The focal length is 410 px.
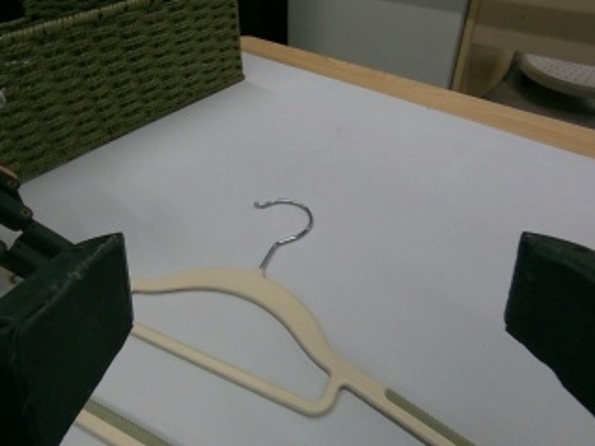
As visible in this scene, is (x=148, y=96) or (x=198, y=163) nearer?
(x=198, y=163)

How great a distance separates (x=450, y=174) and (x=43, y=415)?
34.5cm

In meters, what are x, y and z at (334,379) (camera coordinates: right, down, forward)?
(0.020, 0.084, 0.219)

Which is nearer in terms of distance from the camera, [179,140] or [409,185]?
[409,185]

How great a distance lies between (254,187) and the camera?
347mm

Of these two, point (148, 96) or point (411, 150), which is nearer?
point (411, 150)

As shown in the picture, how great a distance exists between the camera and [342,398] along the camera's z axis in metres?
0.212

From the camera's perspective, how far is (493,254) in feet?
0.927

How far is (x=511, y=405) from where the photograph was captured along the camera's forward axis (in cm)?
20.7

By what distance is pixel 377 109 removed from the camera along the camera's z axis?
443mm

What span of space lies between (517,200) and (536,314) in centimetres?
26.9

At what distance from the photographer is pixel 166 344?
23.8 cm

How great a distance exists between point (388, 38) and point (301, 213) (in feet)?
4.553

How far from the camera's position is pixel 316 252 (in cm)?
28.9

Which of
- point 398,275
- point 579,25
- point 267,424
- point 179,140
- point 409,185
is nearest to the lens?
point 267,424

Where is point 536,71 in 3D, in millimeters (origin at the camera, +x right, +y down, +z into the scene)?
(955, -605, 1650)

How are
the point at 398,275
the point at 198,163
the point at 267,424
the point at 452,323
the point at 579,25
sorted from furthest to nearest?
the point at 579,25, the point at 198,163, the point at 398,275, the point at 452,323, the point at 267,424

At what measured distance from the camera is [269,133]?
41.4cm

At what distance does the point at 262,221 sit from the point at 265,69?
0.967 ft

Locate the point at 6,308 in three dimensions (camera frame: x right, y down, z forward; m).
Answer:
(-0.045, 0.013, 0.060)

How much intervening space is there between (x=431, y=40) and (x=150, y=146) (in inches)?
51.41

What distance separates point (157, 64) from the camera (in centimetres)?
41.3

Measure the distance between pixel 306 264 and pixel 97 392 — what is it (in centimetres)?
14.7
